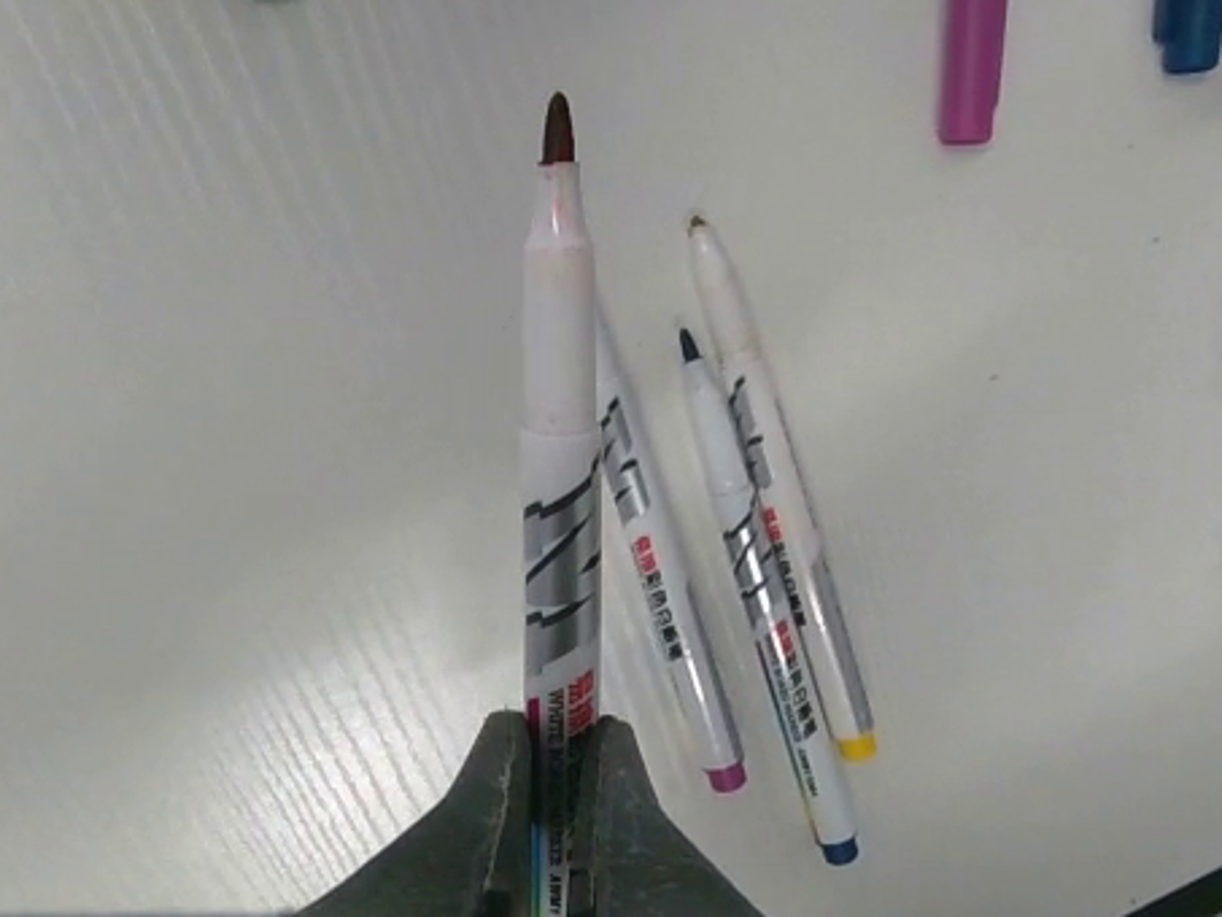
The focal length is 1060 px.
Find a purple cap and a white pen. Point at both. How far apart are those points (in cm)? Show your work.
Purple cap: pixel (975, 25), depth ≈ 21.5 cm
White pen: pixel (794, 535), depth ≈ 23.6 cm
Difference across the image ≈ 10.9 cm
Depth difference = 23.6 − 21.5 = 2.1 cm
Straight-line distance = √(difference across the image² + depth difference²) = √(10.9² + 2.1²) = 11.1 cm
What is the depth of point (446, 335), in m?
0.21
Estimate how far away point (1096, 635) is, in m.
0.27
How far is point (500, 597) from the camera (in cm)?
22.9
